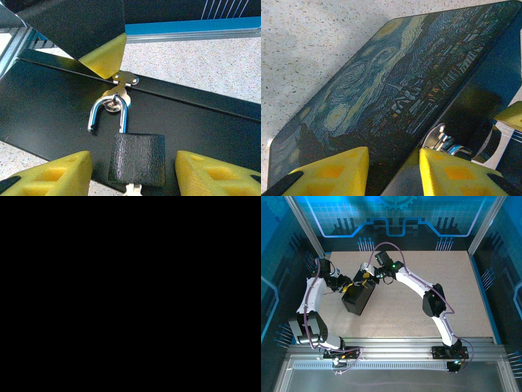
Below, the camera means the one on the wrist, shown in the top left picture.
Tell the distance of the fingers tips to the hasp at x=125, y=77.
Close to 2.5 inches.
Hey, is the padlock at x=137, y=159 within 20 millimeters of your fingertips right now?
Yes
